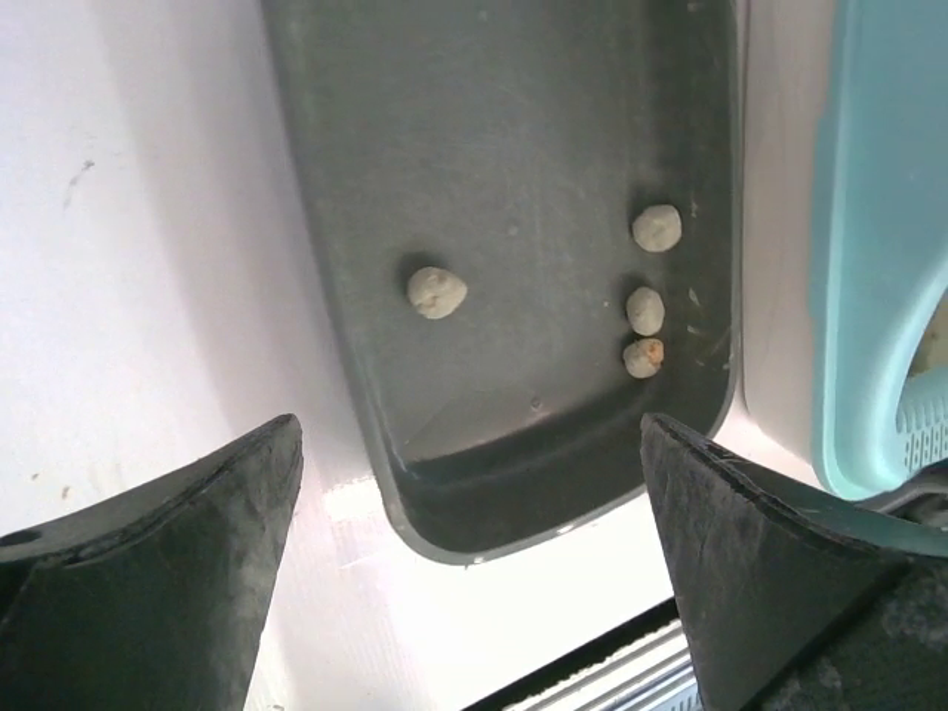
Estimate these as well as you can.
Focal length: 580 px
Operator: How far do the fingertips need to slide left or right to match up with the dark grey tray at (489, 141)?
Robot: 0.4 inches to the right
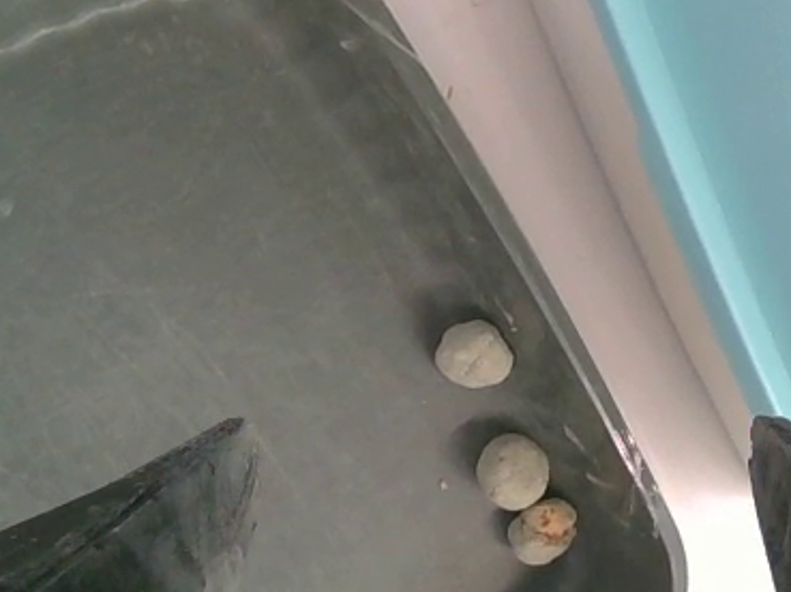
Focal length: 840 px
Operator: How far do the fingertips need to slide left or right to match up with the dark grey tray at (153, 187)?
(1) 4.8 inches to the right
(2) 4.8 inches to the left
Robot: (2) 4.8 inches to the left
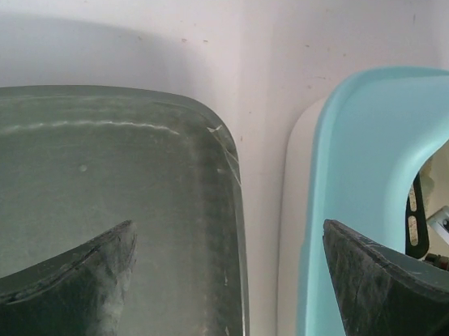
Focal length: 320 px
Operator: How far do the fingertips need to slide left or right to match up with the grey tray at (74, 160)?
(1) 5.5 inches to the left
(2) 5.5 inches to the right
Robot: (1) 5.5 inches to the left
